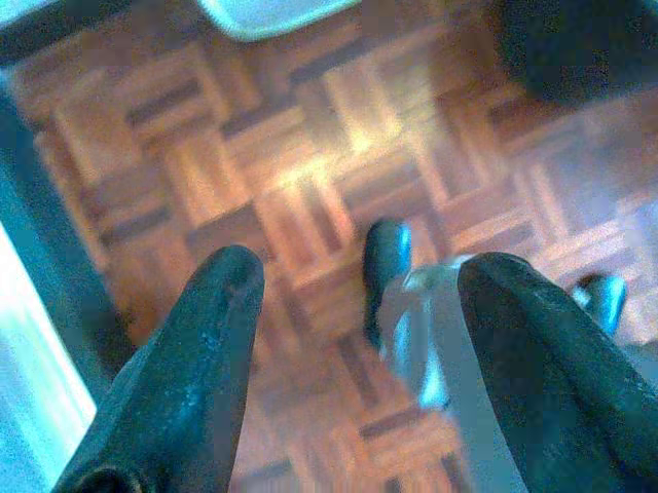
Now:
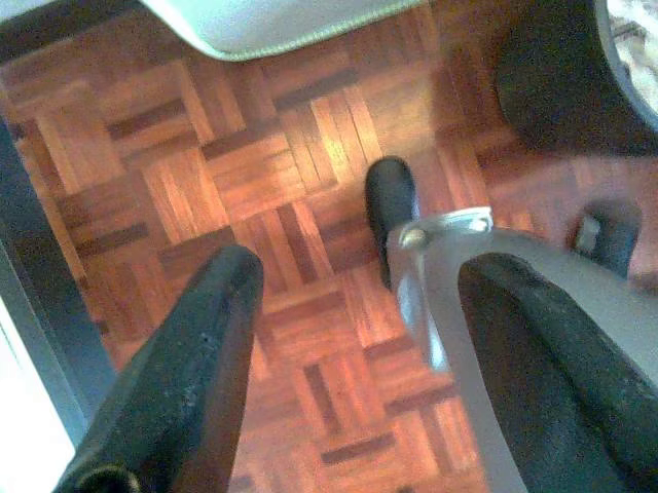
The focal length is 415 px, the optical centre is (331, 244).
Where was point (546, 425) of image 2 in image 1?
on the gripper
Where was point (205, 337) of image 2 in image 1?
on the gripper
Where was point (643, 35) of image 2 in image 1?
out of view
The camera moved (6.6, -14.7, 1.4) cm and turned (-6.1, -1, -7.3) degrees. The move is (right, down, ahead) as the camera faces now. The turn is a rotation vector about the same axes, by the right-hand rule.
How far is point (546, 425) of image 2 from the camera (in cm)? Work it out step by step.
Same point in image 1: it moves with the camera, so can't triangulate
Depth ≈ 6.6 cm
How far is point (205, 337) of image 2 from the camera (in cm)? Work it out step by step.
Same point in image 1: it moves with the camera, so can't triangulate
Depth ≈ 6.4 cm
